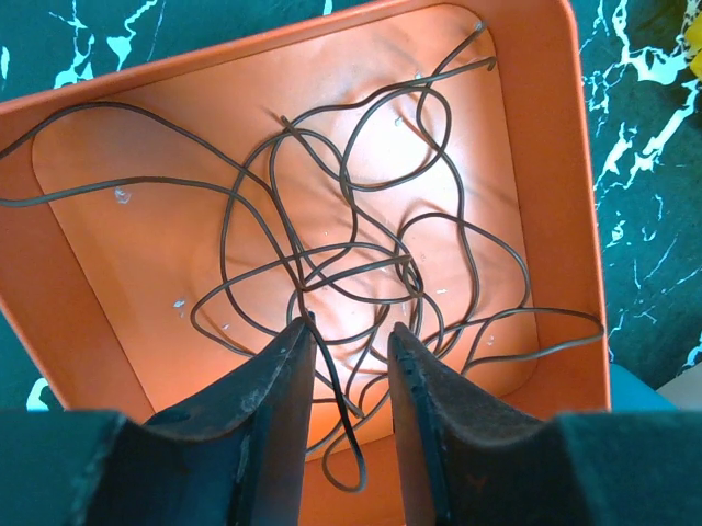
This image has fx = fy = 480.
From the lens, pixel (512, 259) is about 21.8cm away.
For pixel (498, 79) versus pixel (620, 483), the deeper object is pixel (498, 79).
The range from the camera to pixel (280, 115) is 18.2cm.
The distance between the lens and pixel (280, 61) is 17.6cm.
